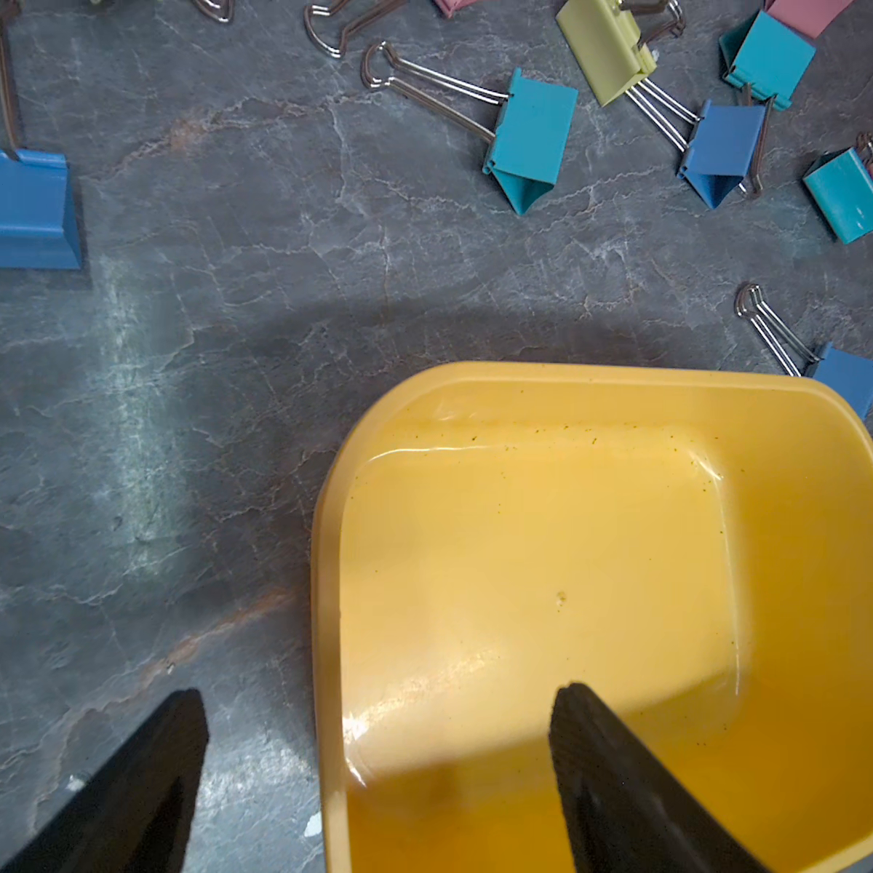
### Which way must the camera pan, left or right, for the light blue clip located at [837, 180] to leave the frame without ever passing the middle?
left

### Left or right: which direction should I push the teal clip located at [764, 49] to close its gap with the photo's centre line?
left

